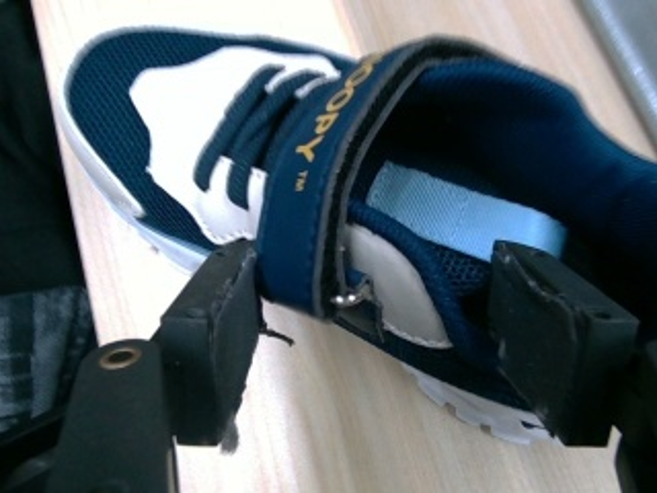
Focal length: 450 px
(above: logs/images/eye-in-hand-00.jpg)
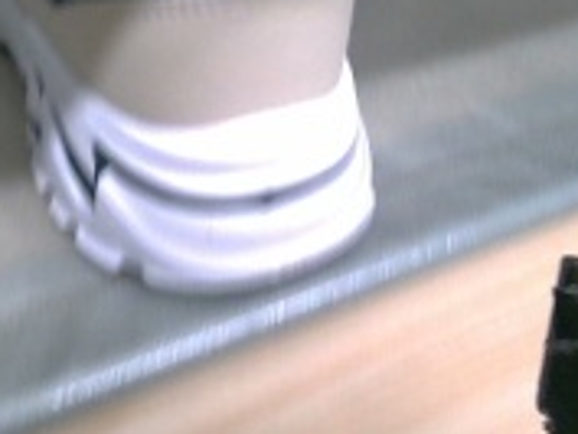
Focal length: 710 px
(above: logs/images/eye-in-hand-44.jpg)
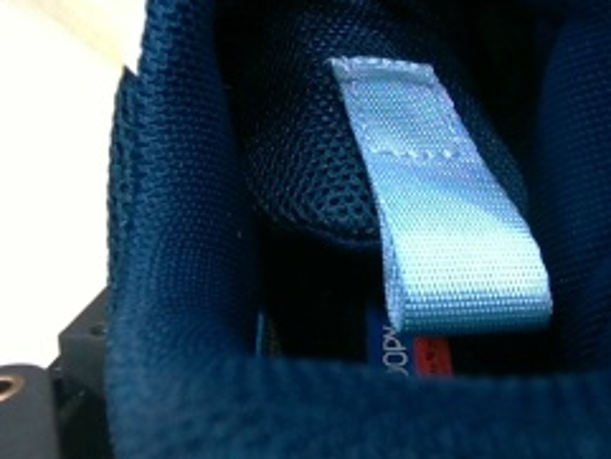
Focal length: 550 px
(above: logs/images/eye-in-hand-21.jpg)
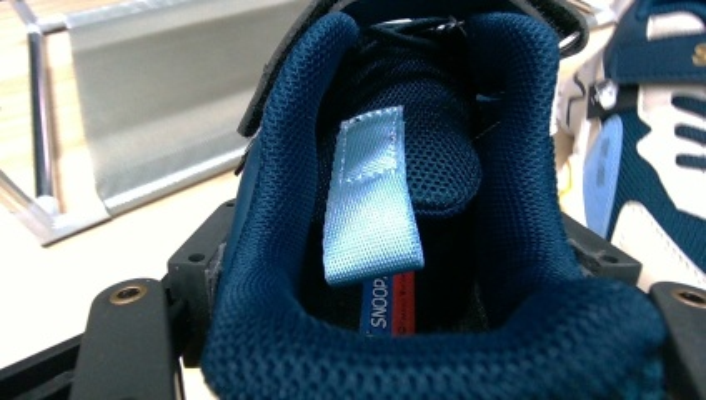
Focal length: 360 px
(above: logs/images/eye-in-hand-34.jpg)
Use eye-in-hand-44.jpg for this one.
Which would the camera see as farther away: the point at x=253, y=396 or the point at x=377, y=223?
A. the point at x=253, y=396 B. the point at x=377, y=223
B.
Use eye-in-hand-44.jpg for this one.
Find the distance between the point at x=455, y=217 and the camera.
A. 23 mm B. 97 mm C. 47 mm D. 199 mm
D.
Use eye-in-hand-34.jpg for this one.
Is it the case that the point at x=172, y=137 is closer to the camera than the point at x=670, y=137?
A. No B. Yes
A.
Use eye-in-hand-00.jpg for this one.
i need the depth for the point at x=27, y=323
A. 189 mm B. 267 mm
A.
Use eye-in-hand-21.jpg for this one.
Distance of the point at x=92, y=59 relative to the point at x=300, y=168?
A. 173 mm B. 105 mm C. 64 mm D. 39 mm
A.
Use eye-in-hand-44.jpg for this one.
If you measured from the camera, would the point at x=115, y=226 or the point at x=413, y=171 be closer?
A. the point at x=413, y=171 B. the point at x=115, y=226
B.
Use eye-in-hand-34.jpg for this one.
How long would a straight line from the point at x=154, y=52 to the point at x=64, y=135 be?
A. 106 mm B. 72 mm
A.
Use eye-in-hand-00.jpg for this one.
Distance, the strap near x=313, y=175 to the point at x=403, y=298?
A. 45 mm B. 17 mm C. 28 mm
A.
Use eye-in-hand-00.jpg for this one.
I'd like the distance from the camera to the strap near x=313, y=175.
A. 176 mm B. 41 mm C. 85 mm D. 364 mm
C.
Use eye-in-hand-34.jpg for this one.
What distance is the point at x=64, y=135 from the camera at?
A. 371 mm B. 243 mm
B.
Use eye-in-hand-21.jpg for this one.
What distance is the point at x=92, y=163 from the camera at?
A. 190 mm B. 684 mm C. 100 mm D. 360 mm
A.
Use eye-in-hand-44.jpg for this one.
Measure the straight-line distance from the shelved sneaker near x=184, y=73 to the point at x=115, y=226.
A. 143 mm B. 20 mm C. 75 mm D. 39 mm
D.
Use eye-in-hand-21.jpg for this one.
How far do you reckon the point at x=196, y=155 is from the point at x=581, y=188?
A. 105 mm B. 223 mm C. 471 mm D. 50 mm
D.
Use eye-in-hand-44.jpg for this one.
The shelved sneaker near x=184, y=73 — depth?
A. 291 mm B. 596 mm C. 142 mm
C.
